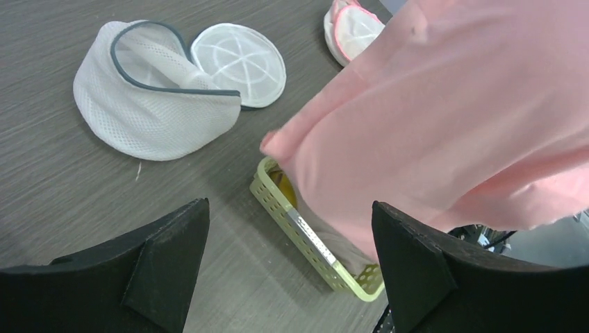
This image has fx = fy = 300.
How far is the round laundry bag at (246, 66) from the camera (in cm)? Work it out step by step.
True size ≈ 15.7 cm
Edge pixels: (208, 28), (278, 98)
Size in the image = √((278 − 208)² + (98 − 28)²) = 99 px
Depth = focal length × true size ÷ size in the image = 300 × 15.7 ÷ 99 = 47.6 cm
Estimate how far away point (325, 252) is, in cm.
34.1
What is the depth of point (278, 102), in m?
0.498
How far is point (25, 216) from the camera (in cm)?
31.4
